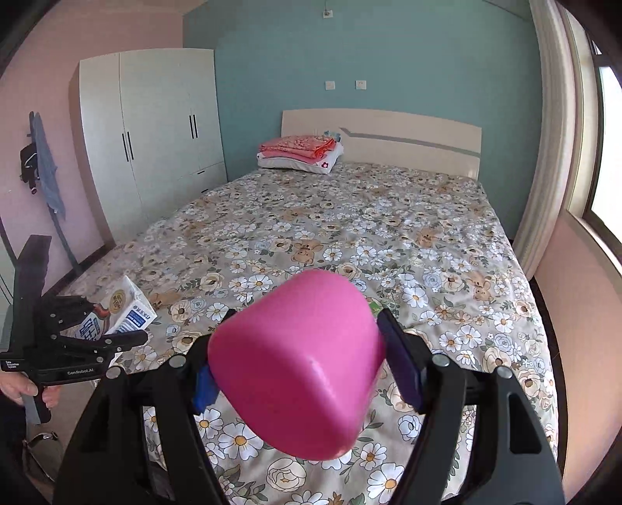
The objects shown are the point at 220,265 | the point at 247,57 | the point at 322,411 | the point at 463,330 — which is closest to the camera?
the point at 322,411

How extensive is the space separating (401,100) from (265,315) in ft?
6.854

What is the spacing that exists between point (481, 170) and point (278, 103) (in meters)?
1.953

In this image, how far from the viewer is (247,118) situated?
2.221 m

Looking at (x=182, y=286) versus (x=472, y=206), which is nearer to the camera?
(x=182, y=286)

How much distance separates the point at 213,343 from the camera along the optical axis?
0.077 metres

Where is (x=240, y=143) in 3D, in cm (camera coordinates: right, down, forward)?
(-77.8, -126.5, 243.3)

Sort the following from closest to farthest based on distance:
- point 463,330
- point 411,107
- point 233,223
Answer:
1. point 463,330
2. point 233,223
3. point 411,107

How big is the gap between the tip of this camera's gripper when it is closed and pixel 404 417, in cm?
38.2

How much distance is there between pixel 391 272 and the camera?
0.718m

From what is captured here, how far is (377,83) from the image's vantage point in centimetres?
154.1

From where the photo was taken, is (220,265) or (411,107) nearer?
(220,265)

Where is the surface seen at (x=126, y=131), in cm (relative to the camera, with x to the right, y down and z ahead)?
(-158.0, -106.8, 141.0)

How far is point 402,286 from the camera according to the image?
649 mm

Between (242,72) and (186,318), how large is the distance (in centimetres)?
253.6

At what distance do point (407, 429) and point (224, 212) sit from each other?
1214mm

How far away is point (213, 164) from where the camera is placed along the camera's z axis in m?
2.507

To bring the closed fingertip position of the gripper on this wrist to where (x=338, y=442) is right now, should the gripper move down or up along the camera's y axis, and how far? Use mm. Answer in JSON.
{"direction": "down", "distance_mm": 31}

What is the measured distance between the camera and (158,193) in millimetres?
1948

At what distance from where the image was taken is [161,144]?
180.2 cm

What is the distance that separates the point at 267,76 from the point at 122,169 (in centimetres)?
163.8

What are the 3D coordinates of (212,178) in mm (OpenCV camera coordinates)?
(-1127, -903, 2558)

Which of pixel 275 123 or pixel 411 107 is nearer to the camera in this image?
pixel 411 107

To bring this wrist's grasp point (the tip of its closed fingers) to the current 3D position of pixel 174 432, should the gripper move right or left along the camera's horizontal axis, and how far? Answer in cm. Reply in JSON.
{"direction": "left", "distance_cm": 3.8}

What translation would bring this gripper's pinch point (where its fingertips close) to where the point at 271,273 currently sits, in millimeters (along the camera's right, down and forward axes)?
(-117, 23, 607)

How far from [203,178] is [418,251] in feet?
7.937

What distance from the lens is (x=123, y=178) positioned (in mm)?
1544
